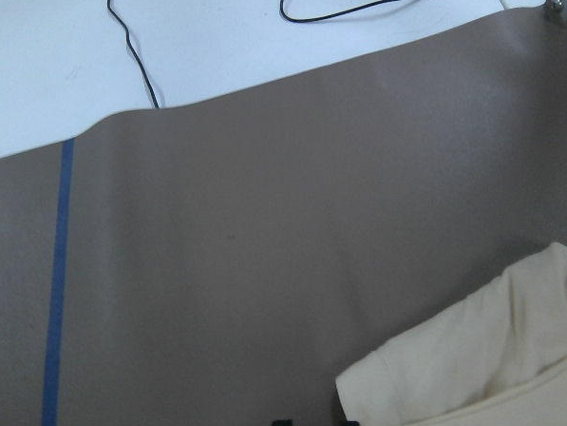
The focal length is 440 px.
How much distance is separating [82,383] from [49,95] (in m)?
0.292

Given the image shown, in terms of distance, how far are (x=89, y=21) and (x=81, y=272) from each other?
1.009 ft

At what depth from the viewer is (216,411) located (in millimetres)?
256

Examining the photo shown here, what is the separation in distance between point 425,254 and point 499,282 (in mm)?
43

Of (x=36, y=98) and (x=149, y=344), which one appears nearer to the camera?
(x=149, y=344)

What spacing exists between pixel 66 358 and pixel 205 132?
7.48 inches

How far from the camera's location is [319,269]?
279 mm

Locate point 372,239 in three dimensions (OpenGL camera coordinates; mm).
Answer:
(56, -17, -280)

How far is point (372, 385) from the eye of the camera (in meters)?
0.229

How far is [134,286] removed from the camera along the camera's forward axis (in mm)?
306

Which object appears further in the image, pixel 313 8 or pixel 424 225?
pixel 313 8

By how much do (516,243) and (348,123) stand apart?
139 millimetres

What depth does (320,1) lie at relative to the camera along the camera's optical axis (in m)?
0.428

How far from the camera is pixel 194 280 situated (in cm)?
29.7

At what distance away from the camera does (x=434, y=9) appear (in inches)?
15.35

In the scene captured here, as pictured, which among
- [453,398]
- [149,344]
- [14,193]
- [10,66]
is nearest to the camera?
[453,398]

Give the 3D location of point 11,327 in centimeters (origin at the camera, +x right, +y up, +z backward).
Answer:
(-19.4, -8.2, -31.5)

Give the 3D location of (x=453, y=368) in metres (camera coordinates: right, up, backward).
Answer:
(0.088, -0.080, -0.228)

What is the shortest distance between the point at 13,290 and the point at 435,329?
29.7cm

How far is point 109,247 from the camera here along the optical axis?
326 millimetres

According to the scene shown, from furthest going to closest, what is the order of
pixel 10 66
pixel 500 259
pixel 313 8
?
pixel 10 66, pixel 313 8, pixel 500 259

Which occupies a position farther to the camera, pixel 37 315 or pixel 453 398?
pixel 37 315

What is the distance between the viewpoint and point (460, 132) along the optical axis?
0.977 ft
